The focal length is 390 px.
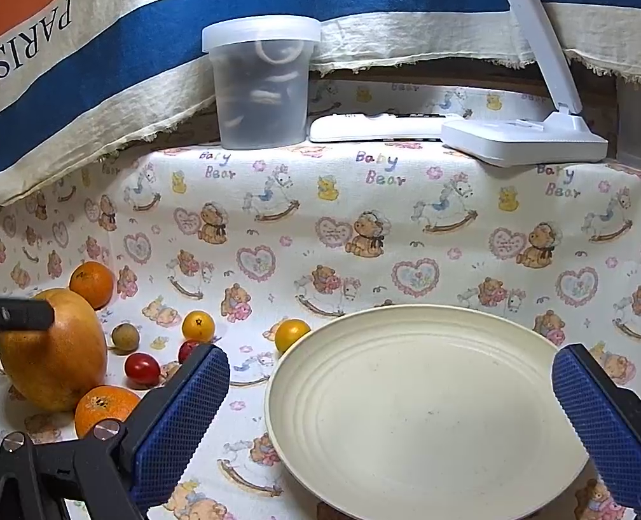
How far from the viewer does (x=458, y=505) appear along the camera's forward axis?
154 mm

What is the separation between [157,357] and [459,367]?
227 mm

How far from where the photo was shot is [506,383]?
226 mm

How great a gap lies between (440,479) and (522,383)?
9.3cm

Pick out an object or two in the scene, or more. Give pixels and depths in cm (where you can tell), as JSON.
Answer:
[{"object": "cream plate", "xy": [423, 414], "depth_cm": 21.5}, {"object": "lidded clear tub", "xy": [261, 84]}]

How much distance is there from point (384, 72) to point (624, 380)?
1.179 feet

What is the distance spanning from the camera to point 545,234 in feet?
0.82

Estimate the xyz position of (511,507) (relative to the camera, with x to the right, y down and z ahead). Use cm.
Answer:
(8.1, 11.8, 13.9)

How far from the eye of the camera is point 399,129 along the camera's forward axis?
0.990 feet

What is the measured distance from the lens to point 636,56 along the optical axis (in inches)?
6.51

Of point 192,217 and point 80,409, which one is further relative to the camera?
point 192,217

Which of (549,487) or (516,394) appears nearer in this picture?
(549,487)

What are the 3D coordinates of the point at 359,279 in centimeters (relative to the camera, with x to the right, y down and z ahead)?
(3.0, 1.5, 30.2)

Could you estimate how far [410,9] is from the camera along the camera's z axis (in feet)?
0.86

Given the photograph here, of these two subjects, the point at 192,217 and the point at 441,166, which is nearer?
the point at 441,166

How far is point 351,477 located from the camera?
0.589 ft

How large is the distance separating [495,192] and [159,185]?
271 mm

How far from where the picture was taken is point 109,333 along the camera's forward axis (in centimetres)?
31.3
